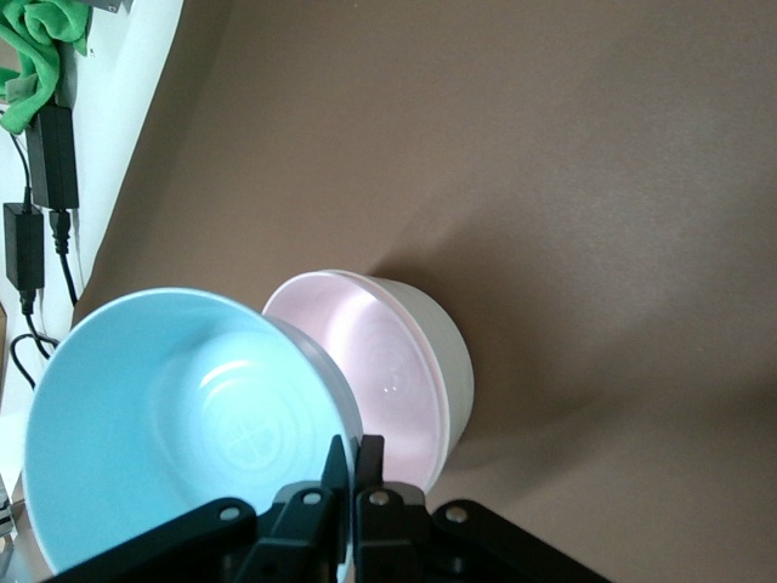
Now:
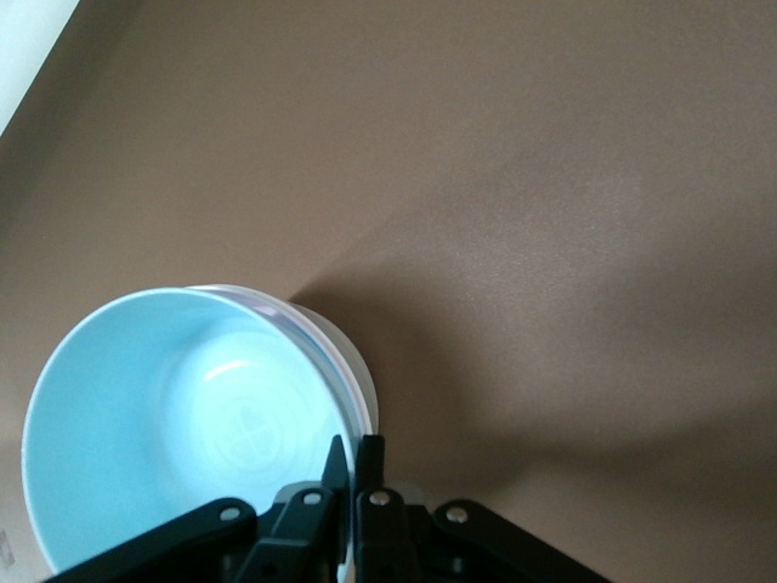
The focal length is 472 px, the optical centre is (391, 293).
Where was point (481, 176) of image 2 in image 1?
[548, 132]
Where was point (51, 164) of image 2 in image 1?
[165, 200]
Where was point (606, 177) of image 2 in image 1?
[673, 107]
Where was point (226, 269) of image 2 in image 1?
[327, 261]
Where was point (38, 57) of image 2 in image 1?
[141, 112]
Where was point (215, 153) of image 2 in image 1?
[301, 161]
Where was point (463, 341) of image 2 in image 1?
[554, 288]
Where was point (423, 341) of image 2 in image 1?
[516, 295]
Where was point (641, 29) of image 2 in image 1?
out of view
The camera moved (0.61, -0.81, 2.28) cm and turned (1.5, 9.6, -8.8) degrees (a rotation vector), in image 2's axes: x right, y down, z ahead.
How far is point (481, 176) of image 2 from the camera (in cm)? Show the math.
Same point in image 1: (548, 132)
Lens distortion: small
Corrected for the turn = (548, 132) rotated by (-1.5, -9.6, 8.8) degrees = (484, 171)
Parallax in y = 171 - 176 = -5 px, too small to triangulate
Depth by eye ≈ 19.0 cm
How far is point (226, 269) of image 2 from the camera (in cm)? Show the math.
Same point in image 1: (327, 261)
Lens distortion: small
Corrected for the turn = (327, 261) rotated by (-1.5, -9.6, 8.8) degrees = (249, 256)
Parallax in x = 249 - 226 = 23 px
Pixels from centre = 249 - 391 = -142 px
Depth = (focal length * move right - pixels from centre * move ahead) / parallax = (472 * 0.61 - (-142) * 2.28) / 23 = (287.92 - (-323.76)) / 23 = 611.68 / 23 = 26.6 cm
